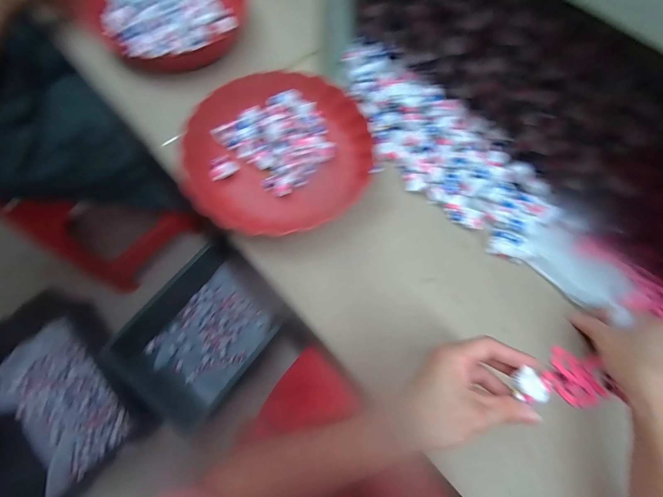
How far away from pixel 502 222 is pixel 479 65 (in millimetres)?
201

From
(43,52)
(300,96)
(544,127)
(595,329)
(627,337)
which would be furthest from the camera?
(43,52)

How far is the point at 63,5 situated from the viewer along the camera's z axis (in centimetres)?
46.6

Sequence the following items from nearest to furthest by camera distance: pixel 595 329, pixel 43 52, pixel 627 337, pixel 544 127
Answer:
pixel 627 337
pixel 595 329
pixel 544 127
pixel 43 52

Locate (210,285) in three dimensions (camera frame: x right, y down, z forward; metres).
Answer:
(-0.426, 0.131, 1.035)

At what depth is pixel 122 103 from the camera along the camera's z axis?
0.44m

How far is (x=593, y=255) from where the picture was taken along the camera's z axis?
370 millimetres

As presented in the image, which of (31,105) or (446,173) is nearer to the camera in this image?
(446,173)

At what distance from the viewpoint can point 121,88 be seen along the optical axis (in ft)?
1.45

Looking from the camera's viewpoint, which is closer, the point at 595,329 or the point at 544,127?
the point at 595,329

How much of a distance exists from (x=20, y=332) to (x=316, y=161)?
45.25 inches

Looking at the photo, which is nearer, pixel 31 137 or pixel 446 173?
pixel 446 173

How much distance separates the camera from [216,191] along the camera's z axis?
369 mm

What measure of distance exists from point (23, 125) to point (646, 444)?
97.5 centimetres

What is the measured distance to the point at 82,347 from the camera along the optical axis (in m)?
0.92

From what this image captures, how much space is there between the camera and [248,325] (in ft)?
3.28

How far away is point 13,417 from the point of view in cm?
85.7

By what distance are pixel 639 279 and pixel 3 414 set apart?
148.1cm

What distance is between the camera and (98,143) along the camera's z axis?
697 millimetres

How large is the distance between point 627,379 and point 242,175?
470mm

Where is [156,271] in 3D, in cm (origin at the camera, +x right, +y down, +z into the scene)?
(-62.0, 8.2, 104.1)

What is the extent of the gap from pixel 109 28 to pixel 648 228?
79.8cm

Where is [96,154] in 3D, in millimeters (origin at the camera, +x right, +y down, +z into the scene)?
(-569, -228, 710)
